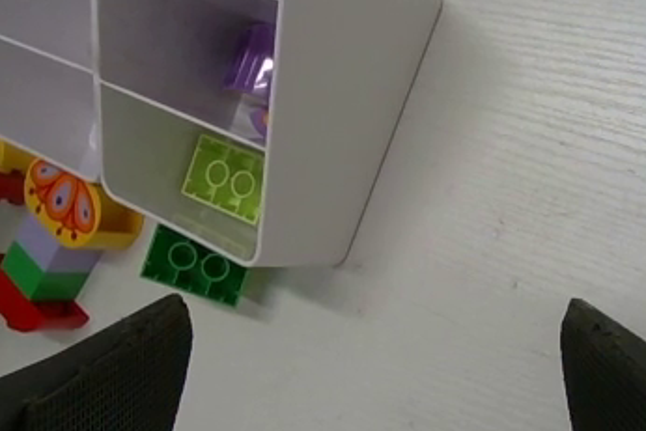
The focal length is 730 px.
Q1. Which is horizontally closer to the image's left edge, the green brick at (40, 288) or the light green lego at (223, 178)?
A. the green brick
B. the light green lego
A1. A. the green brick

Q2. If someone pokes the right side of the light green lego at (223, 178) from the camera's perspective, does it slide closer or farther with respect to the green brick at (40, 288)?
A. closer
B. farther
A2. A. closer

